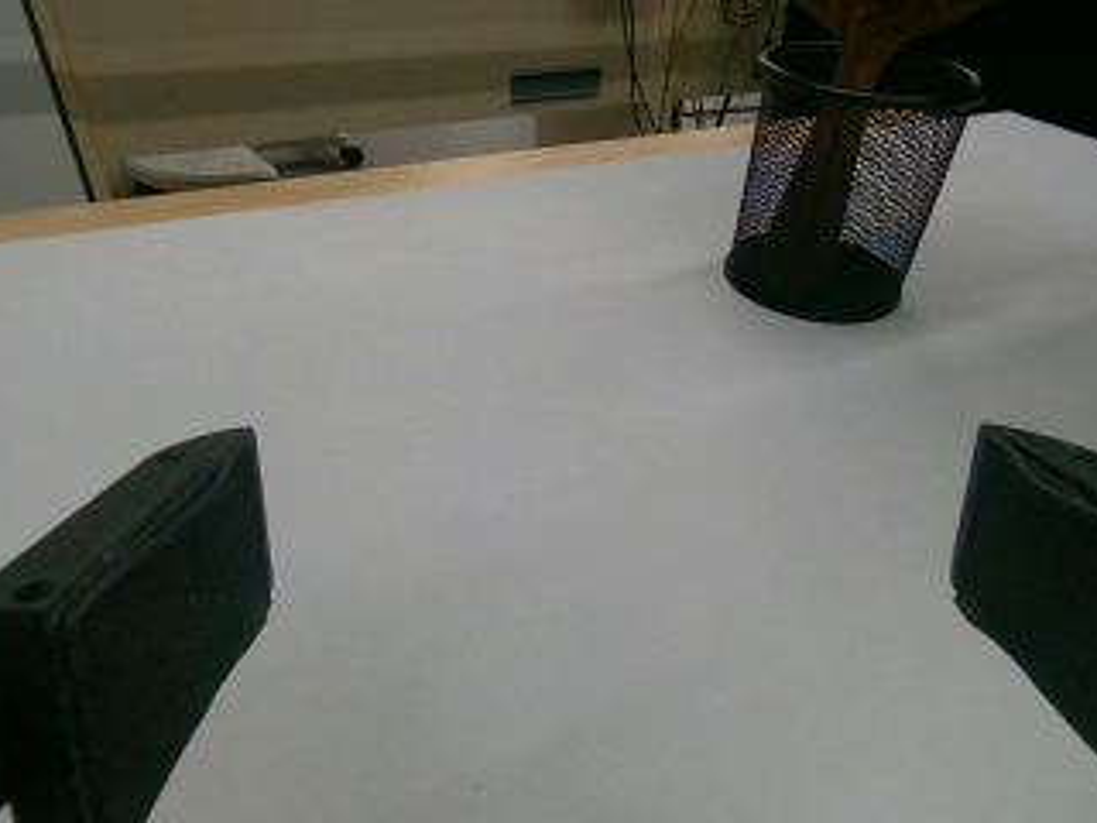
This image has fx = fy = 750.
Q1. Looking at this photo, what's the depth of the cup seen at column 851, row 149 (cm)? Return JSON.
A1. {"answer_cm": 28.8}

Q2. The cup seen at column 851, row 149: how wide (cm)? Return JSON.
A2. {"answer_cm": 7.7}

